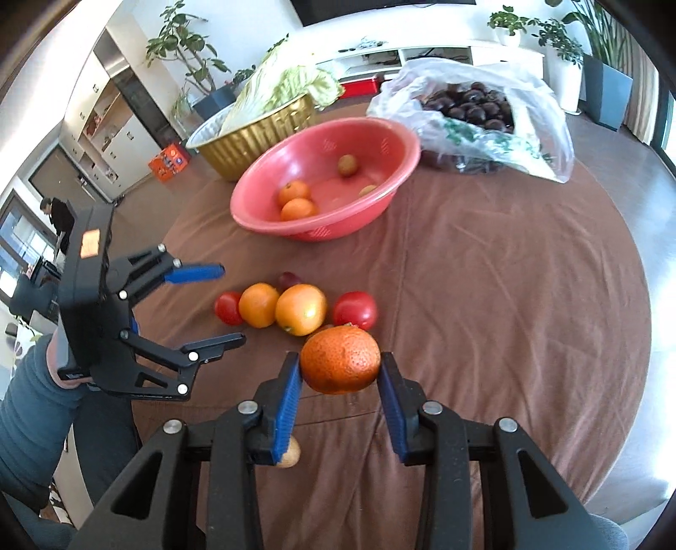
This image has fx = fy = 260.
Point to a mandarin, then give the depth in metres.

(340, 360), 0.11 metres

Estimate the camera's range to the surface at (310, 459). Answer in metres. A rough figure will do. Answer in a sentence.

In camera coordinates, the surface at (310, 459) has a depth of 0.15 metres.

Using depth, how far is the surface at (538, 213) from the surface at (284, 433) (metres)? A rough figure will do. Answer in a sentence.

The direct distance between the surface at (538, 213) and the surface at (284, 433) works out to 0.27 metres.

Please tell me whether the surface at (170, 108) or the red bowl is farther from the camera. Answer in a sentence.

As for the surface at (170, 108) and the red bowl, the farther away is the surface at (170, 108).

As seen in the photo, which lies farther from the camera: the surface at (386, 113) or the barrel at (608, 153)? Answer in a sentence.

No barrel in view, so I can't say.

